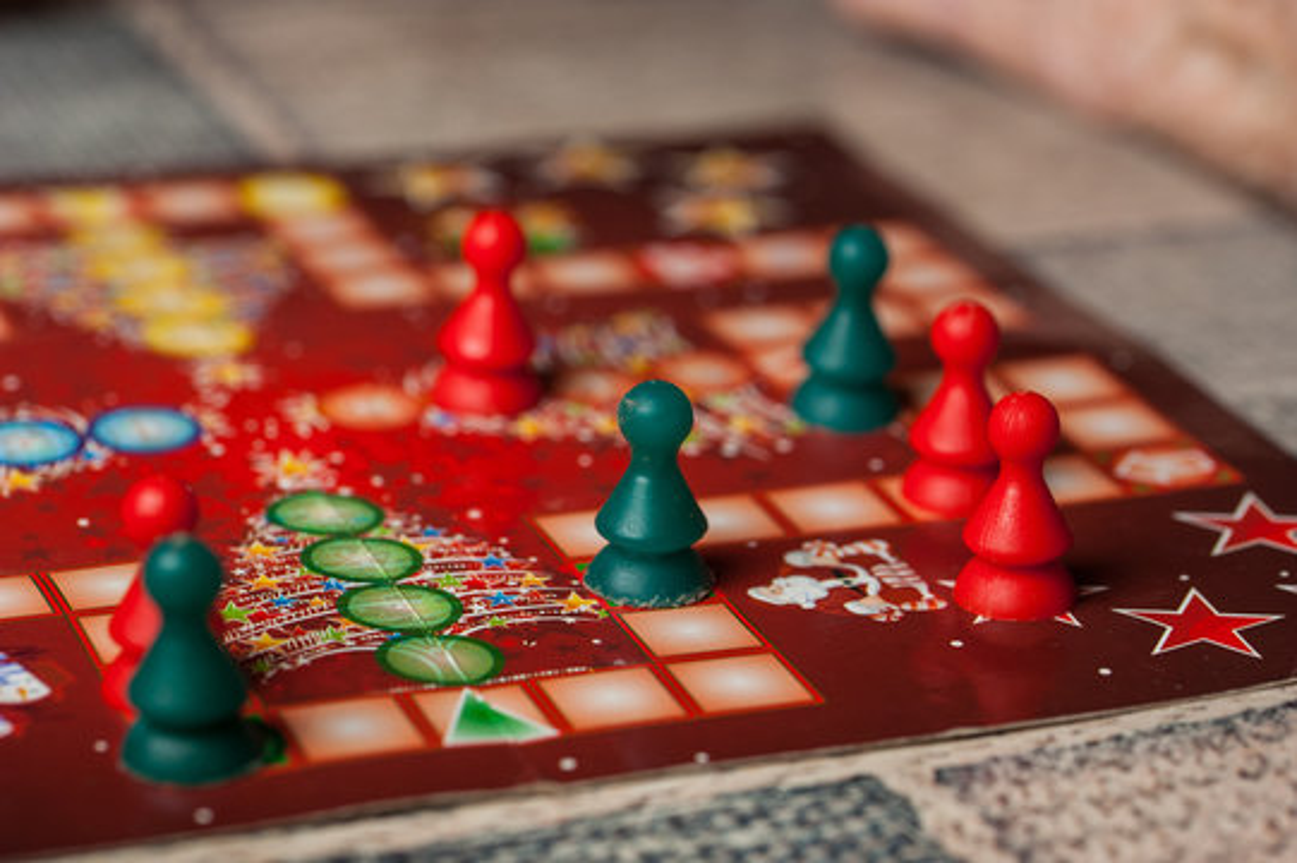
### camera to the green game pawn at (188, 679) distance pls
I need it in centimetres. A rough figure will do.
About 29 cm from the camera.

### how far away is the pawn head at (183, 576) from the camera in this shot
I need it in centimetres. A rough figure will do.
Maybe 29 cm.

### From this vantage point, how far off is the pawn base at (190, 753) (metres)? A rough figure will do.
It's 0.30 m away.

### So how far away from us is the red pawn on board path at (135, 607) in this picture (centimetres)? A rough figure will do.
31 cm or so.

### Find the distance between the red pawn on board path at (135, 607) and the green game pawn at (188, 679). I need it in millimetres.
About 17 mm.

